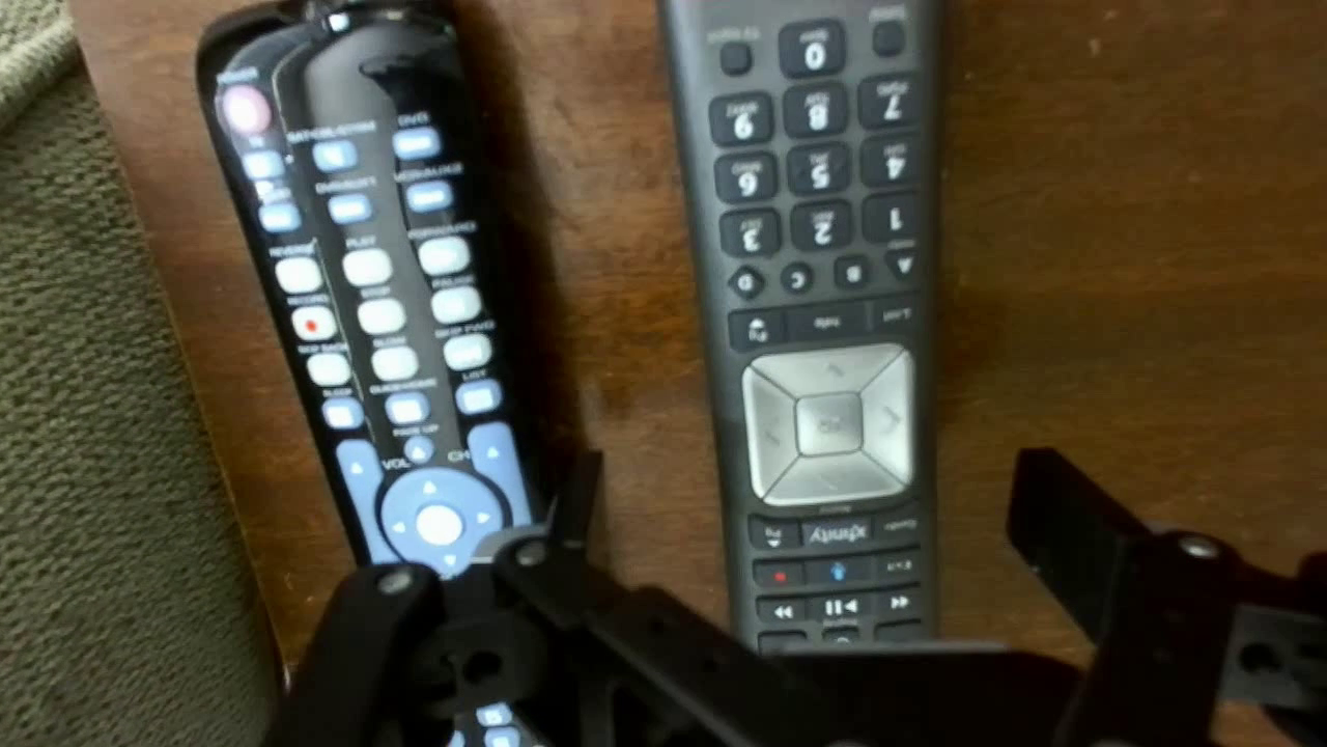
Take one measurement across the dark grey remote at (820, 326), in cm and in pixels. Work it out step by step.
Real size ≈ 4.4 cm
Edge pixels: (703, 326), (935, 326)
Size in the image = 935 - 703 = 232 px
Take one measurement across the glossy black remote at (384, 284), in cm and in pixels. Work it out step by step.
Real size ≈ 4.6 cm
Edge pixels: (272, 311), (499, 258)
Size in the image = sqrt((499 - 272)^2 + (311 - 258)^2) = 233 px
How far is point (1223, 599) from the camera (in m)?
0.098
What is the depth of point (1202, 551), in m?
0.114
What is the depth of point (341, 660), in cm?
9.2
